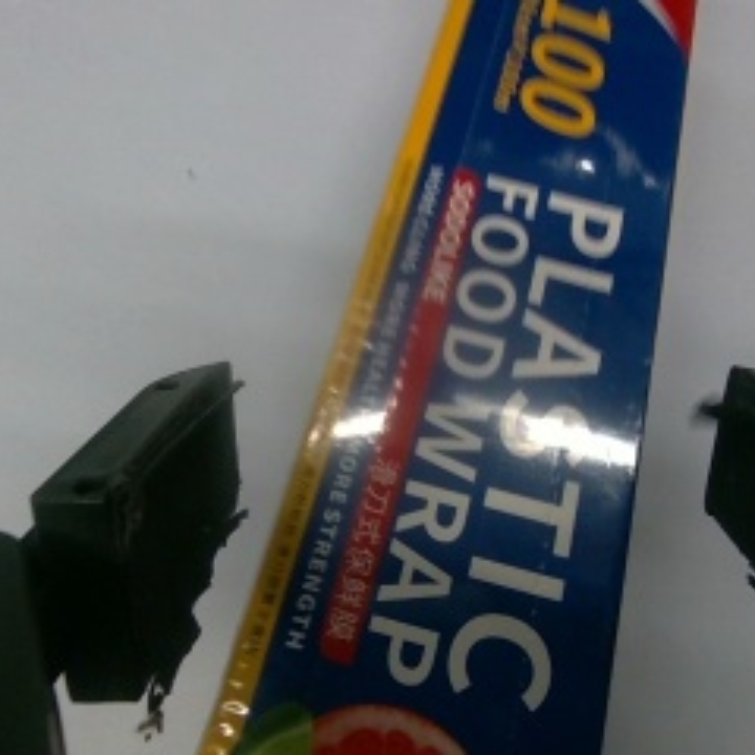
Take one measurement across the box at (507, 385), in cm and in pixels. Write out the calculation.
Actual size ≈ 5.3 cm
Endpoints: (333, 362), (647, 404)
Size in the image = √((647 − 333)² + (404 − 362)²) = 317 px
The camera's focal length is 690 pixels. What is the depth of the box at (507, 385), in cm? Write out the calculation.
Depth = focal length × actual size ÷ size in the image = 690 × 5.3 ÷ 317 = 11.5 cm
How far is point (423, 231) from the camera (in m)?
0.125
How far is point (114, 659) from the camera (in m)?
0.070
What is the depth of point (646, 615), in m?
0.152
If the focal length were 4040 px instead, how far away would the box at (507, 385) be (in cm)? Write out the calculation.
Depth = focal length × actual size ÷ size in the image = 4040 × 5.3 ÷ 317 = 67.5 cm
